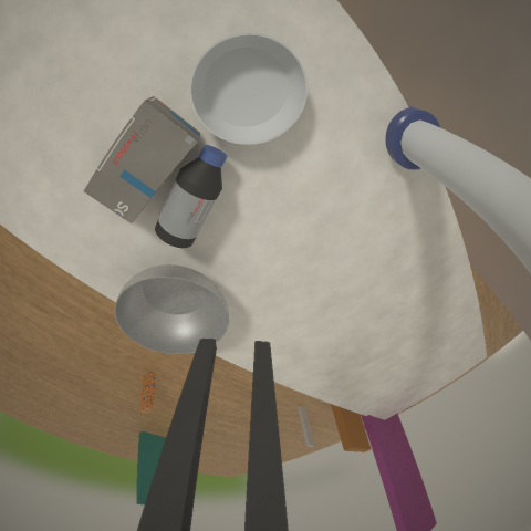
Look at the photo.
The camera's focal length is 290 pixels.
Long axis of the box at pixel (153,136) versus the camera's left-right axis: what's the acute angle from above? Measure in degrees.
44 deg.
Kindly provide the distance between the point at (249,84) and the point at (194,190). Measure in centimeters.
14.0 centimeters.
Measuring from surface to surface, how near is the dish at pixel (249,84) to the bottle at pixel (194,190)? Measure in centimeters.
1.7 centimeters.
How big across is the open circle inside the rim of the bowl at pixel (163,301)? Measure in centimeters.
17.2 centimeters.
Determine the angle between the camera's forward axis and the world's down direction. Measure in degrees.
40 deg.
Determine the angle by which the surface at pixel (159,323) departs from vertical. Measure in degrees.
42 deg.
